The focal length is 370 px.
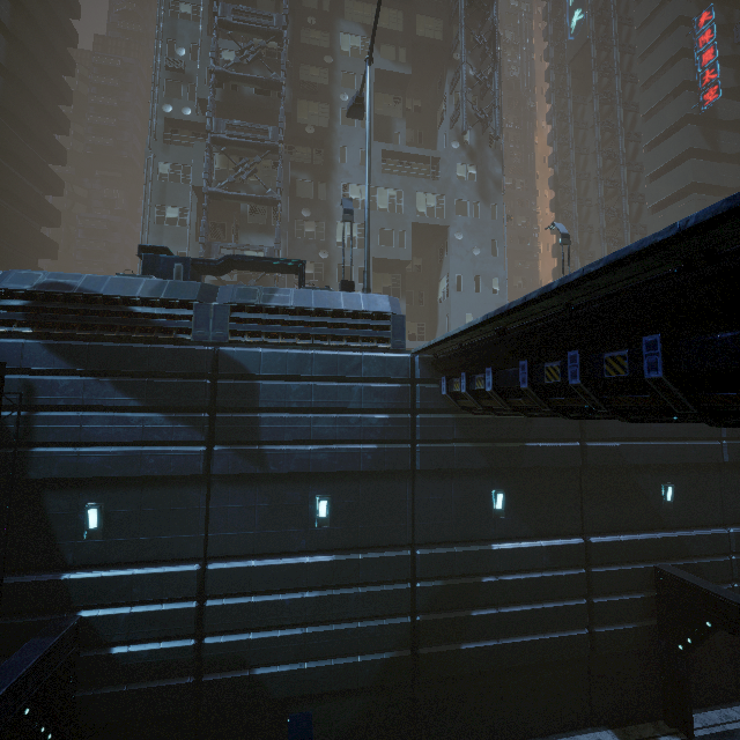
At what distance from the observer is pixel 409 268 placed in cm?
3231

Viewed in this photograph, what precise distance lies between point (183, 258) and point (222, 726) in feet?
46.8

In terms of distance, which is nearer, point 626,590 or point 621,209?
point 626,590

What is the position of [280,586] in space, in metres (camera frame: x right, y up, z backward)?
(-2.51, -6.07, -10.35)

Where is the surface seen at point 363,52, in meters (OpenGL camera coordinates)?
(-0.49, 24.38, -28.42)

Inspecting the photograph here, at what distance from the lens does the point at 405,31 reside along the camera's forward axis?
29141 millimetres

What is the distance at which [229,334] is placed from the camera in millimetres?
11117

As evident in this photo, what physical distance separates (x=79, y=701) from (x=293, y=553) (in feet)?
19.6

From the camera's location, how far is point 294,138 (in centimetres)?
2677

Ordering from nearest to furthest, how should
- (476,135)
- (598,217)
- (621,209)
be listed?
(476,135)
(621,209)
(598,217)

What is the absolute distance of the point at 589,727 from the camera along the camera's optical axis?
1197cm

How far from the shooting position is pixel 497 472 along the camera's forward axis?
12.2 meters

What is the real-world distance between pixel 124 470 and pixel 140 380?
2.40 meters

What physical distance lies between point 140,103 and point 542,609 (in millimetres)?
74883

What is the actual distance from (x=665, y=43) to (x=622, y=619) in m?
45.8

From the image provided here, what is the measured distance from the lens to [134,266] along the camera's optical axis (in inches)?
2124

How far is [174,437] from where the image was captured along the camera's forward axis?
401 inches

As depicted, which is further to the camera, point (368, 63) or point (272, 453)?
point (368, 63)

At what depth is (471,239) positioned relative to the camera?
2855 cm

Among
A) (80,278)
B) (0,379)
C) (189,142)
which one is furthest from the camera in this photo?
(189,142)

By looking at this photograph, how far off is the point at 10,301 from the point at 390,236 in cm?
2221

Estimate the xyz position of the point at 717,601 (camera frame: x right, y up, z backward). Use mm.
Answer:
(10139, -6765, -10797)

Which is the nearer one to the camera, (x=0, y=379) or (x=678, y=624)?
(x=0, y=379)
